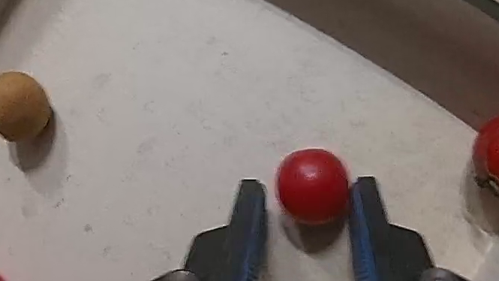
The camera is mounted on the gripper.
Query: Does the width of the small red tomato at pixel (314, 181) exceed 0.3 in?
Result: Yep
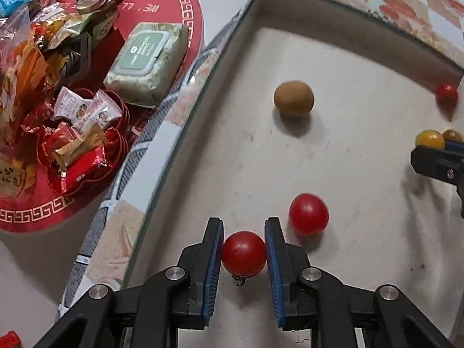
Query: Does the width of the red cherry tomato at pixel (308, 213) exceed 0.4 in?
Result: Yep
